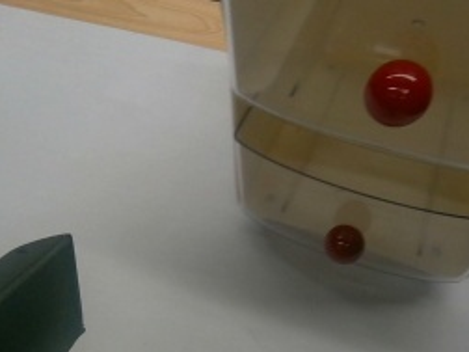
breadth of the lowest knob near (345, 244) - 1.7 cm
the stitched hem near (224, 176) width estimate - not in frame
